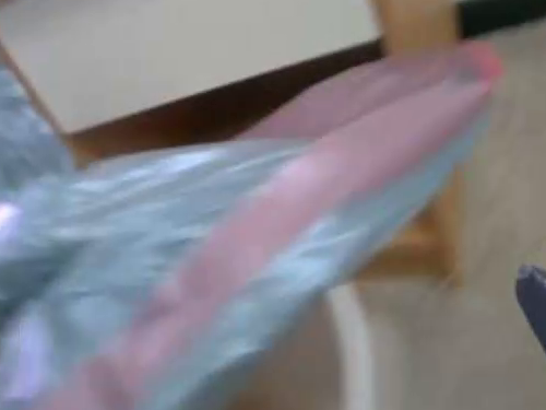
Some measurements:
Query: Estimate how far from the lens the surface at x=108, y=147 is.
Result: 661 millimeters
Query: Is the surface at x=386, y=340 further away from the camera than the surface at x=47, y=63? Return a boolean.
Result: true
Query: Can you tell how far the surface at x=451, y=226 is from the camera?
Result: 655 millimeters
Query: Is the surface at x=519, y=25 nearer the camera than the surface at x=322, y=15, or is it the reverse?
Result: the surface at x=322, y=15
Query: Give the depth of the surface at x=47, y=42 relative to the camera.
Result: 516 millimeters
